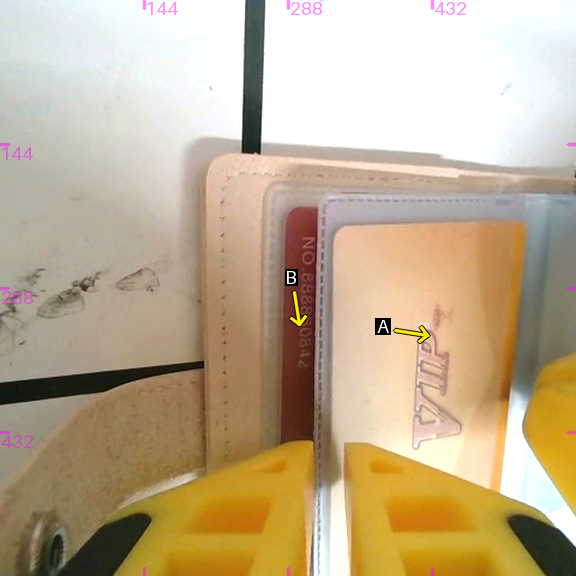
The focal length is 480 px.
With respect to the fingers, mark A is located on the right.
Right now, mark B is 3 cm from the gripper tips.
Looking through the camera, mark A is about 11 cm away.
